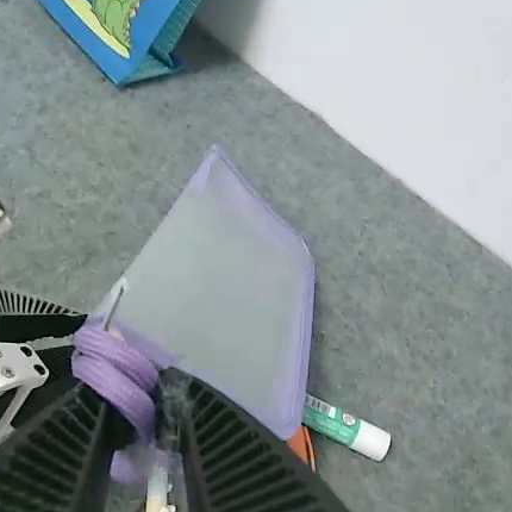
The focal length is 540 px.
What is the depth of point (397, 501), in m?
0.344
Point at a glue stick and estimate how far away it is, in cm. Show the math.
Pixel: (338, 425)
Edge pixels: (338, 441), (351, 415)
Size in the image = √((351 − 338)² + (441 − 415)²) = 29 px
True size ≈ 1.9 cm
Distance = focal length × true size ÷ size in the image = 540 × 1.9 ÷ 29 = 35.4 cm
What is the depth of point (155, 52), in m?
0.536
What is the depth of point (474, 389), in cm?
40.2
